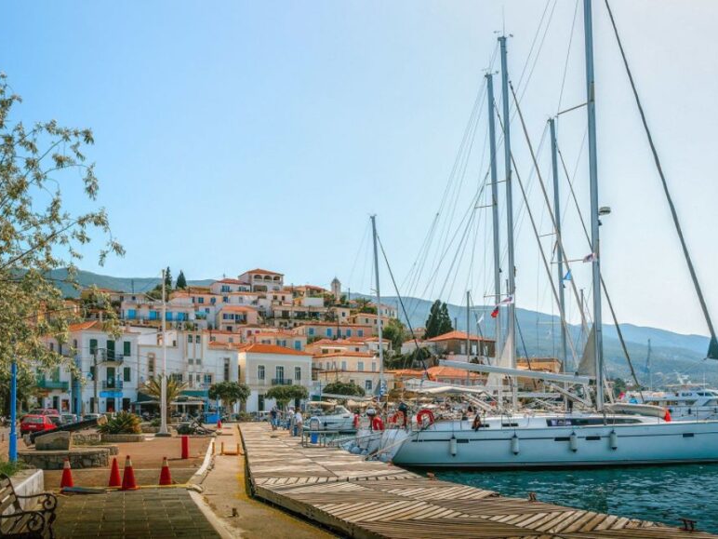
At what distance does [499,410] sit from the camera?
34106 mm

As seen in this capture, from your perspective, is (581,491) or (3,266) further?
(581,491)

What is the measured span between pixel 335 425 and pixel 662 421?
27.5 m

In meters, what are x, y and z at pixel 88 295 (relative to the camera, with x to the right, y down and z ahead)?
(-4.87, 0.47, 14.62)

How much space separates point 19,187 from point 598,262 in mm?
23911

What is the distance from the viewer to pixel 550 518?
13.5 m

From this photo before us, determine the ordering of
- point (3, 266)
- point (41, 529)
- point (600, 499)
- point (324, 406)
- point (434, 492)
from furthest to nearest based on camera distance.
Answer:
1. point (324, 406)
2. point (600, 499)
3. point (434, 492)
4. point (3, 266)
5. point (41, 529)

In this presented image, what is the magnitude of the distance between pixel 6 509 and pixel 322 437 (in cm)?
2957

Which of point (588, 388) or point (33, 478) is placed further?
point (588, 388)

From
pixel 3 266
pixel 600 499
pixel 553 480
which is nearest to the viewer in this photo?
pixel 3 266

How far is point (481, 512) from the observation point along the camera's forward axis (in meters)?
14.3

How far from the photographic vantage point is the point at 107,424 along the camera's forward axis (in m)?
39.9

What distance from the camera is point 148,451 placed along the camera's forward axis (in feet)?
97.0

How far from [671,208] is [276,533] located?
22.7m

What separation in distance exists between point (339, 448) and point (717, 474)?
591 inches

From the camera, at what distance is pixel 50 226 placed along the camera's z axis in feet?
48.0

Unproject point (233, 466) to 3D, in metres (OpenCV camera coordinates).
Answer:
(-3.98, 6.29, 25.70)

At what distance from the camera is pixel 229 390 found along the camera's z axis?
256 ft

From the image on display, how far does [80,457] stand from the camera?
22.0 metres

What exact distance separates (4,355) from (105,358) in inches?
2709

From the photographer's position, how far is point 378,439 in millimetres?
33864

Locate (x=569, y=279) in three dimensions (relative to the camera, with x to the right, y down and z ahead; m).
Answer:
(10.08, 0.49, 38.16)

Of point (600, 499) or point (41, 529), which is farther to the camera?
point (600, 499)
